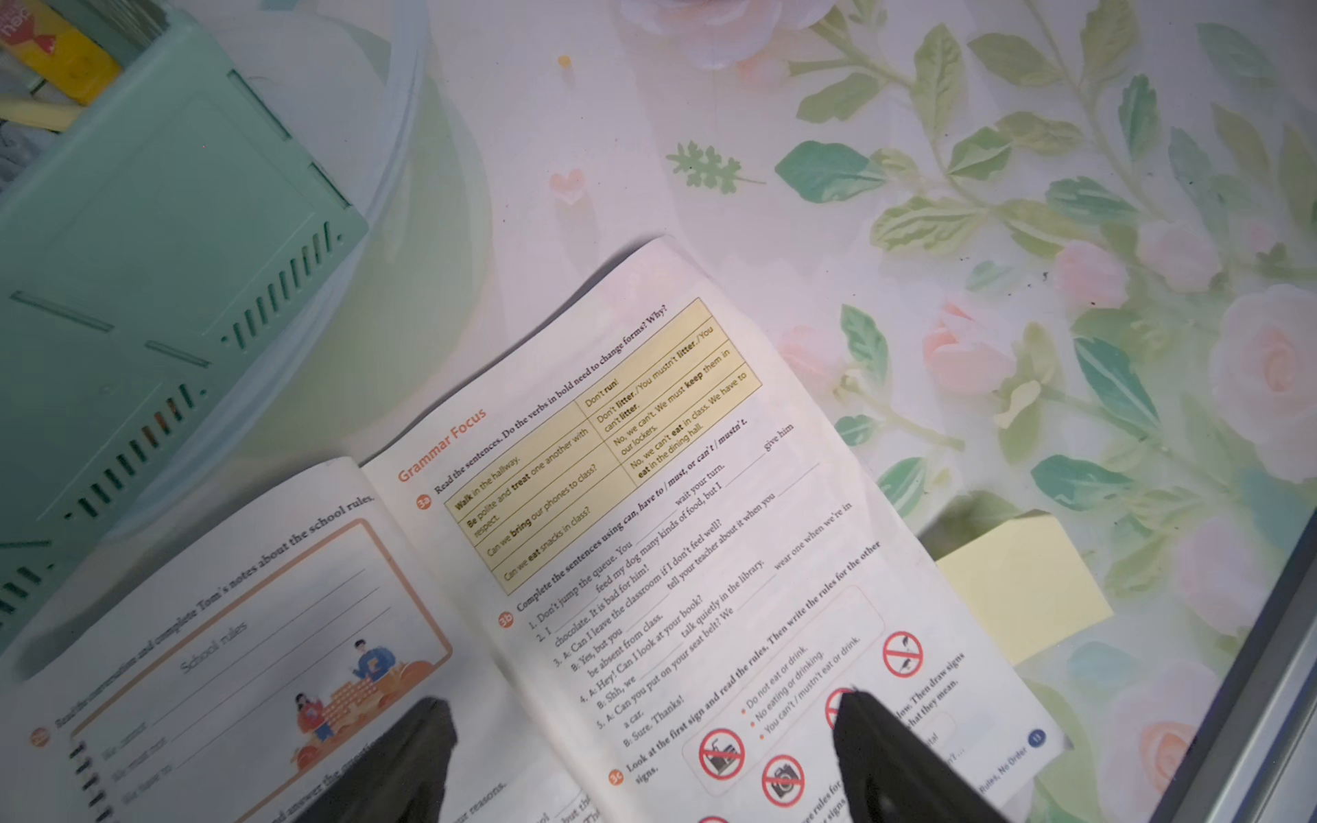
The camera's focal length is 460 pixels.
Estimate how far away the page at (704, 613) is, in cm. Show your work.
Real size ≈ 16.5 cm
Opposite edges: (547, 732), (875, 485)
Size in the image = sqrt((875 - 547)^2 + (732 - 485)^2) = 411 px
Depth = focal length * real size / size in the image = 460 * 16.5 / 411 = 18.5 cm
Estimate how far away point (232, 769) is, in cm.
16.2
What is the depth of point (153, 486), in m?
0.181
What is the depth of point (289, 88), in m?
0.209
